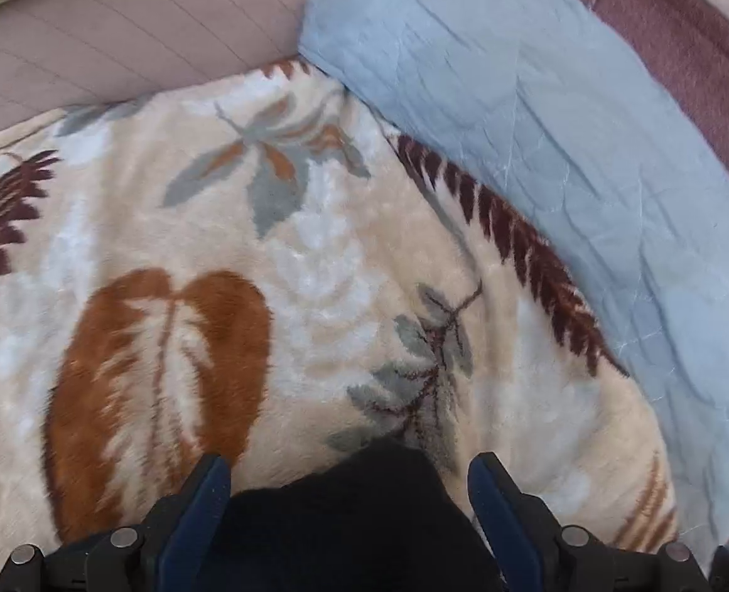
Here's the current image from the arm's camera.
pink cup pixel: Pink cup not visible.
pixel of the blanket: 164,284
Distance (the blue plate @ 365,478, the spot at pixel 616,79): Not in frame.
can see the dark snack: False.
